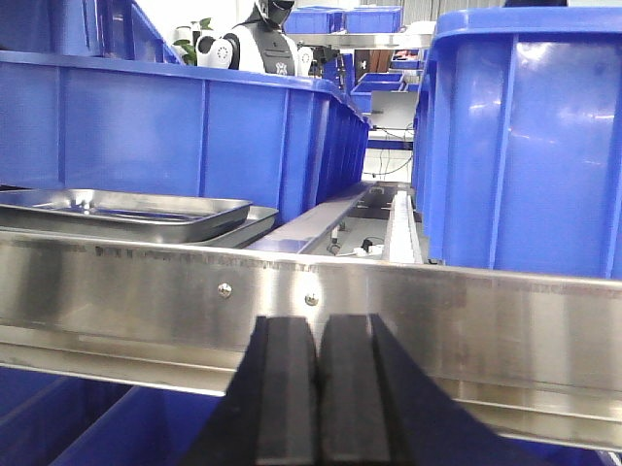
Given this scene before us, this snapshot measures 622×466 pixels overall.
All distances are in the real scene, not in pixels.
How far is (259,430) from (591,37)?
288mm

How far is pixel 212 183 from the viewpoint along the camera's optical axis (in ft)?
1.89

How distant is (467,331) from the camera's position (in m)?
0.28

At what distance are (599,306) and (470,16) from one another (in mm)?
179

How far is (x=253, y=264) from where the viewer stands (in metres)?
0.30

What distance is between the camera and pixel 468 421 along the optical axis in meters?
0.07

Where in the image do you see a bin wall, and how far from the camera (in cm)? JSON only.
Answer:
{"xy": [176, 136], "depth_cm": 57.4}

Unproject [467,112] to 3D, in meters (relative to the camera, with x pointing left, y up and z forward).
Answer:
(-0.095, 0.066, 0.292)

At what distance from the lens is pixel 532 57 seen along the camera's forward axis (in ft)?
0.90

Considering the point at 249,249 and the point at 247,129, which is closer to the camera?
the point at 249,249

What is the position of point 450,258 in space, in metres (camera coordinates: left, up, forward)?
(-0.090, -0.026, 0.311)

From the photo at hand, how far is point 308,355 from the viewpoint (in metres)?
0.10

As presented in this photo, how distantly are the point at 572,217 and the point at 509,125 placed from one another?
6.7cm

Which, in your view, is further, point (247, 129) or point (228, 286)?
point (247, 129)

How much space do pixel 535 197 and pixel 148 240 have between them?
0.905 ft

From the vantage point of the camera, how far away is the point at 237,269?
0.984 ft

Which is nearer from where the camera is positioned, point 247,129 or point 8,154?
point 247,129

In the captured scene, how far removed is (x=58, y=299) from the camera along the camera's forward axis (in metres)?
0.33
